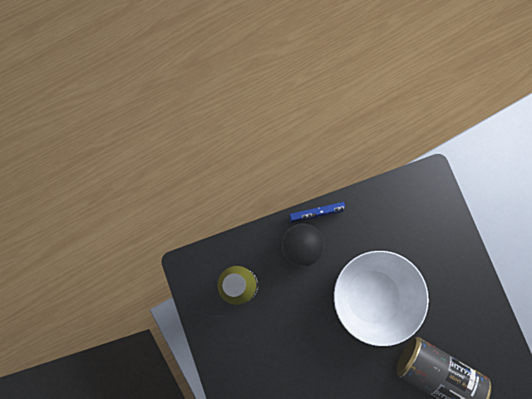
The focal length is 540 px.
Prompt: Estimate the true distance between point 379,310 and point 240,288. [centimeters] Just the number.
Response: 26

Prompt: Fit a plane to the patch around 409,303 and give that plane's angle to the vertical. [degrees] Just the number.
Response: 37

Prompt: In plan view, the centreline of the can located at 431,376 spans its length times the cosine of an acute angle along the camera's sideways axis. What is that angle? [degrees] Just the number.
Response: 30

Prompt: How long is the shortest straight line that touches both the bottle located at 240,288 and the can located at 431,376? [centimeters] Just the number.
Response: 24

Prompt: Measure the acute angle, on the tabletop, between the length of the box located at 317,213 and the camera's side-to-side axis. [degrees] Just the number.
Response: 12

